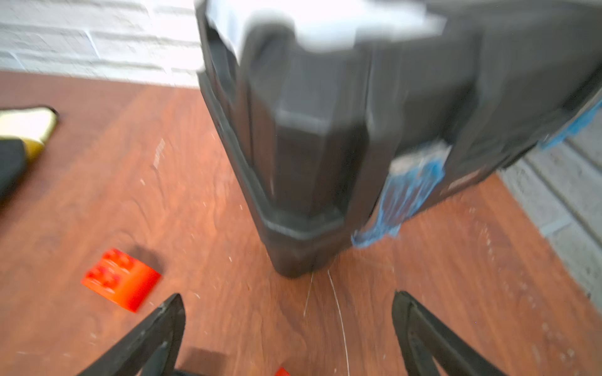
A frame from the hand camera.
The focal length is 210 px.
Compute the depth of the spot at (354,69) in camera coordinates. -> I'd say 80 mm.
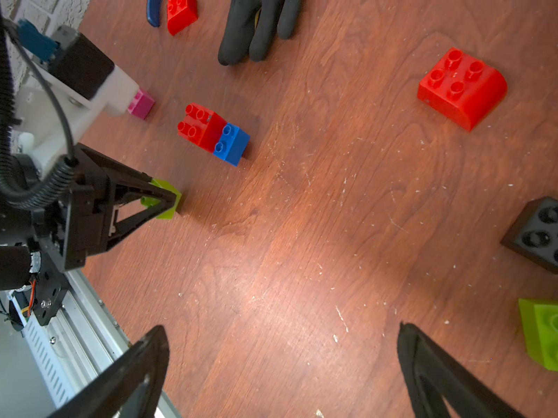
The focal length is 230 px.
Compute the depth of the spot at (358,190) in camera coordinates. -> I'd say 196 mm.
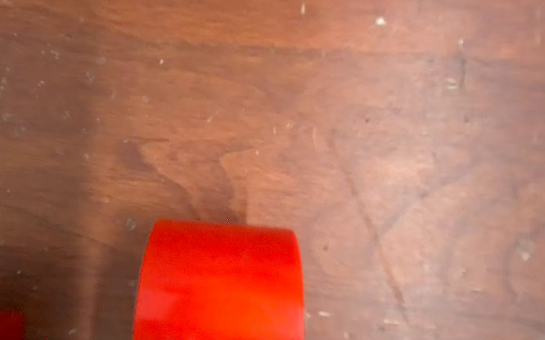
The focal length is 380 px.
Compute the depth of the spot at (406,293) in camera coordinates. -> I'd say 114 mm.
